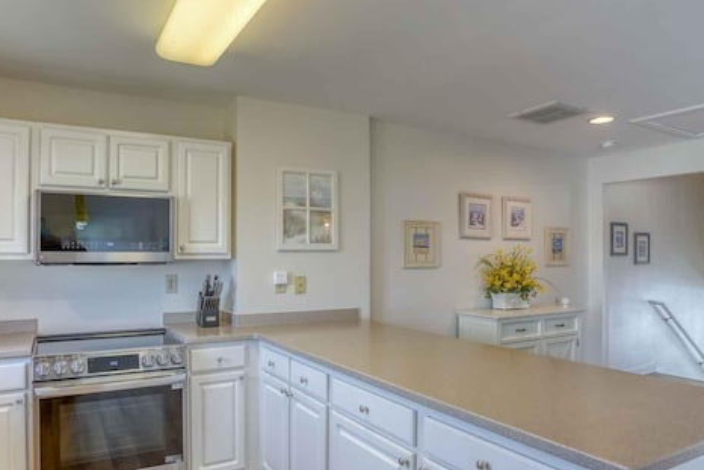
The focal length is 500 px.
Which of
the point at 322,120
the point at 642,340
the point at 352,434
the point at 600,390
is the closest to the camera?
the point at 600,390

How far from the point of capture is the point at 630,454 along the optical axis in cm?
113

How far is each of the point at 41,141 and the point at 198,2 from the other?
1383mm

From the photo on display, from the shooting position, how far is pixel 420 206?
4191 mm

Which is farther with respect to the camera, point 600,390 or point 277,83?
point 277,83

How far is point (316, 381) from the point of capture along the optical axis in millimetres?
2266

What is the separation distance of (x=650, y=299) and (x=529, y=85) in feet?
12.8

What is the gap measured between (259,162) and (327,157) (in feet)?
1.67

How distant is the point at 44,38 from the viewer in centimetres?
233

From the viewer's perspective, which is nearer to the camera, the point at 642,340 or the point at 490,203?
the point at 490,203

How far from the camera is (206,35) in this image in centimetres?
215

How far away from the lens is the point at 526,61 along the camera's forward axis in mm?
2732

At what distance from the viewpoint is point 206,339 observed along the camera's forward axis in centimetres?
271

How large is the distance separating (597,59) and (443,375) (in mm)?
1916

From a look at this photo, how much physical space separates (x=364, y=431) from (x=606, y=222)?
14.4ft

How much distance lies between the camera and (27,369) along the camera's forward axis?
229 cm

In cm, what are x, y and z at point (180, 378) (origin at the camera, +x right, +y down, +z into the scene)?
(-93, 78, 262)

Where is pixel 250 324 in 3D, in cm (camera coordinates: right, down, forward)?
(-67, 58, 318)

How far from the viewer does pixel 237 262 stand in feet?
10.4

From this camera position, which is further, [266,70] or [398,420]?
[266,70]

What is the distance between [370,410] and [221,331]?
4.43ft

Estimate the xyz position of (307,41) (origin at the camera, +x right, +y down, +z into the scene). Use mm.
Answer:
(-218, -919, 2423)

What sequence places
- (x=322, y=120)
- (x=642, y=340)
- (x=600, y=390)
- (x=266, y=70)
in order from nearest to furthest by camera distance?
(x=600, y=390), (x=266, y=70), (x=322, y=120), (x=642, y=340)
